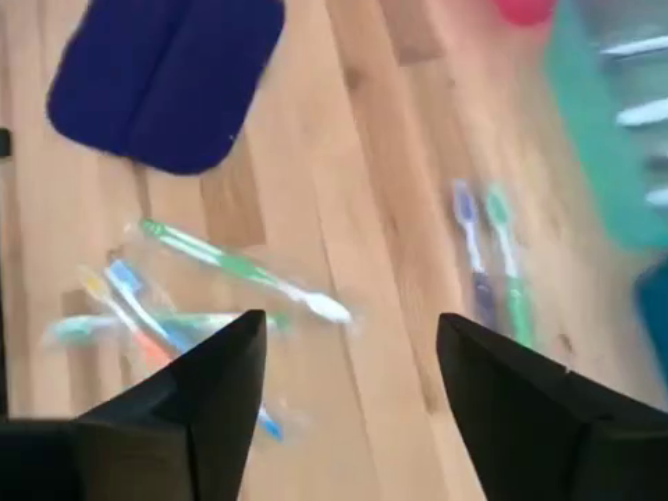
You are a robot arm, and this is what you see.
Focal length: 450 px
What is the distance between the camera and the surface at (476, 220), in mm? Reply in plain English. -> The distance from the camera to the surface at (476, 220) is 333 mm.
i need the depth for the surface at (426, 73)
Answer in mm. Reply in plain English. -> The range from the camera to the surface at (426, 73) is 359 mm.
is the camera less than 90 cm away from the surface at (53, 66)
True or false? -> true
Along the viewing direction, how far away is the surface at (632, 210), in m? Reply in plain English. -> The camera sees the surface at (632, 210) at a depth of 0.322 m.
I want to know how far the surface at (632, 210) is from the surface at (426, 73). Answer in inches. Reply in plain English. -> Between the surface at (632, 210) and the surface at (426, 73), the distance is 7.0 in.
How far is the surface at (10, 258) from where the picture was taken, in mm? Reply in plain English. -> The camera sees the surface at (10, 258) at a depth of 365 mm.
